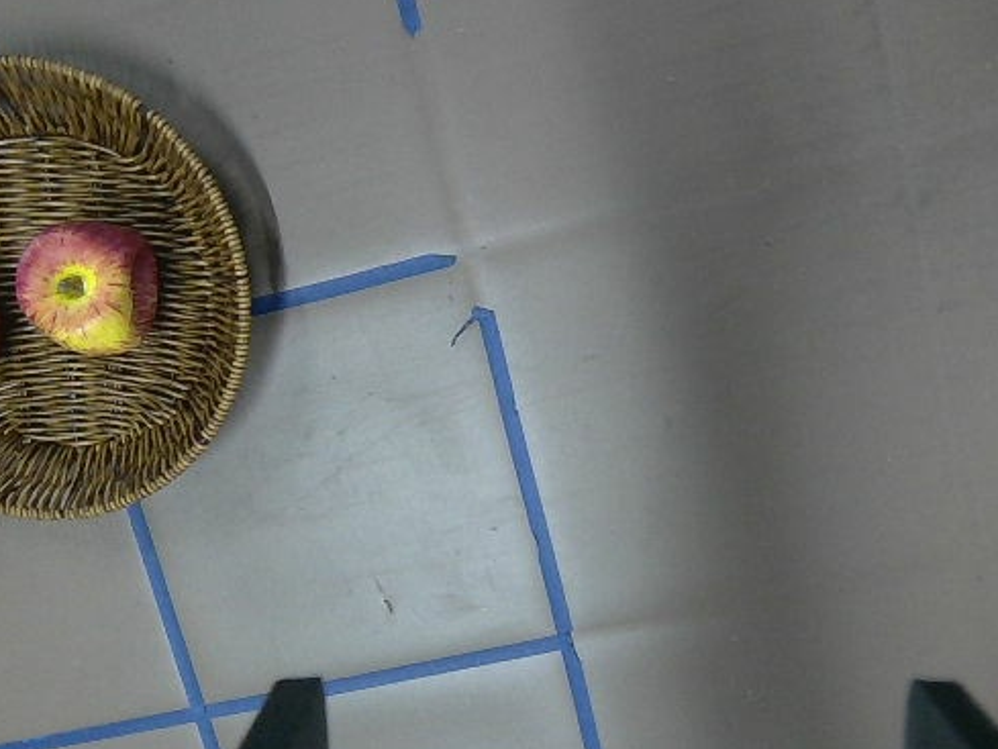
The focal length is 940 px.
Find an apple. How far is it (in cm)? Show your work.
Position in the image: (88, 274)
Endpoints: (87, 221), (87, 354)
Size in the image = 354 - 221 = 133 px
True size ~ 6.9 cm
Depth = focal length * true size / size in the image = 940 * 6.9 / 133 = 48.8 cm
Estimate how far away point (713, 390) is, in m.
0.54
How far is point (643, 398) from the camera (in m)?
0.54
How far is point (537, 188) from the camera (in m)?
0.52
